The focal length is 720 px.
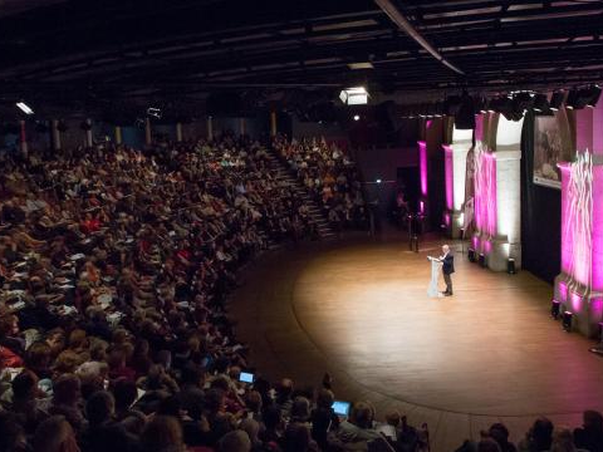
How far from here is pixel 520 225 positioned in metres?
16.9

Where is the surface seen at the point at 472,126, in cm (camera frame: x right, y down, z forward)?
(265, -155, 1114)

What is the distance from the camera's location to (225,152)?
925 inches

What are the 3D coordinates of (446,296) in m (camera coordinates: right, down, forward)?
(2.88, 1.41, 14.26)

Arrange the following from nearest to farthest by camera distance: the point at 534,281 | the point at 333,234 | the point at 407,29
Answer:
1. the point at 407,29
2. the point at 534,281
3. the point at 333,234

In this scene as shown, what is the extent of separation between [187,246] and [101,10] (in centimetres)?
817

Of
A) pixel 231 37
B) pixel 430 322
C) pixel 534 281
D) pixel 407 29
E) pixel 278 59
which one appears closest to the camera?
pixel 407 29

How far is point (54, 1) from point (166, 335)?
3.69 meters

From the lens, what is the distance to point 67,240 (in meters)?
10.9

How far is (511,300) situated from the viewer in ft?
45.6

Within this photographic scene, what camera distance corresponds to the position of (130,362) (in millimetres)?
6286

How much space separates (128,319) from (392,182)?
18.7 meters

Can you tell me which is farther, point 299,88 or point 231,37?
point 299,88

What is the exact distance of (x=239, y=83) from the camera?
10.6 m

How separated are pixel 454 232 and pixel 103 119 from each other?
11916 millimetres

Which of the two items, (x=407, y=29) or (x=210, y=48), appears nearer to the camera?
(x=407, y=29)

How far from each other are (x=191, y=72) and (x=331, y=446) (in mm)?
6466

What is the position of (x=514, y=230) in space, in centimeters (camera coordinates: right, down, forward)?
(496, 10, 1680)

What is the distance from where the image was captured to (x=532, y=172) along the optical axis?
52.0ft

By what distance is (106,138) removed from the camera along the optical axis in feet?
88.7

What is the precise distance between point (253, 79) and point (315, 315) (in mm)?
4392

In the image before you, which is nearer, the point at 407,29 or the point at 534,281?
the point at 407,29

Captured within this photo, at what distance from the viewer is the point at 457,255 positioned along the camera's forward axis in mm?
18982
